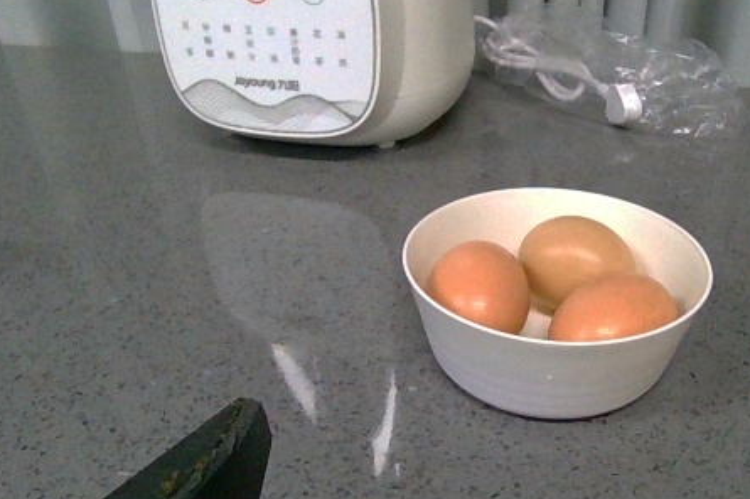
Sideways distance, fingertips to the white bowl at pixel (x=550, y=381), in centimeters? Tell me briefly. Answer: From here, 1.7 cm right.
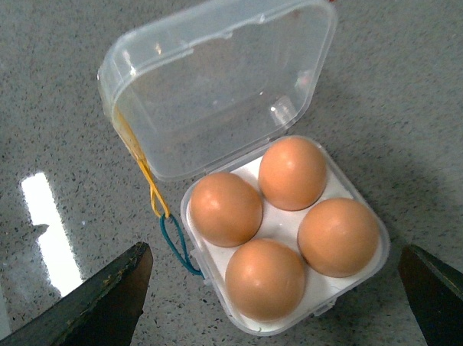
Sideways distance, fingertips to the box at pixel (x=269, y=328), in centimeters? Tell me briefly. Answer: From here, 0.4 cm right.
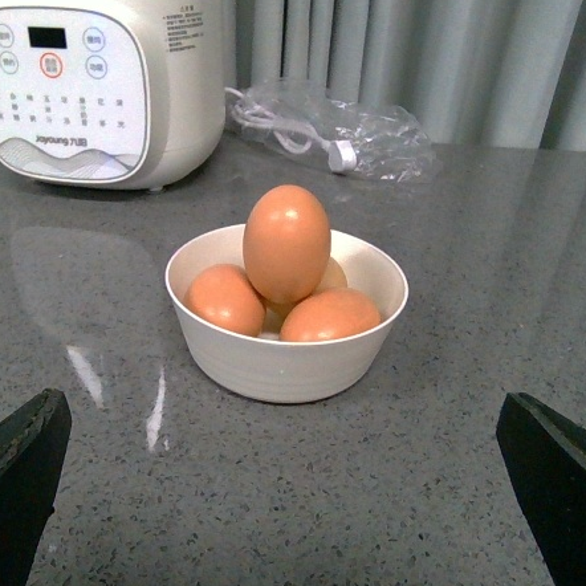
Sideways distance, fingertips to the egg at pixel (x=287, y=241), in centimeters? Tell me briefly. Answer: From here, 1.7 cm right.
